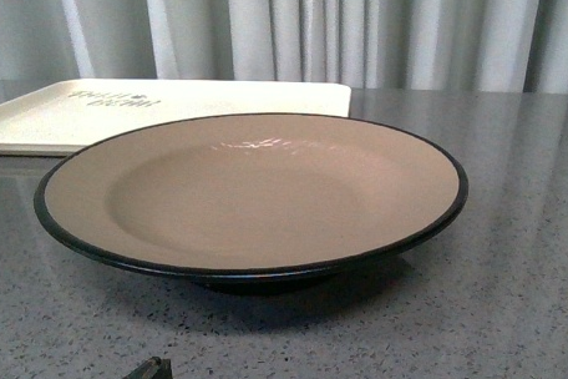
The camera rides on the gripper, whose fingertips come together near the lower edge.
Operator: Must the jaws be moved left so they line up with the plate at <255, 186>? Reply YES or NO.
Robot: YES
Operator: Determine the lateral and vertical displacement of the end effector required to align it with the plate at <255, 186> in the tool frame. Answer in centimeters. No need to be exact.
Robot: Go 5cm to the left and 5cm down.
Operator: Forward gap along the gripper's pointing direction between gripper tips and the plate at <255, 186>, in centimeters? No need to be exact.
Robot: The plate at <255, 186> is 23cm ahead.
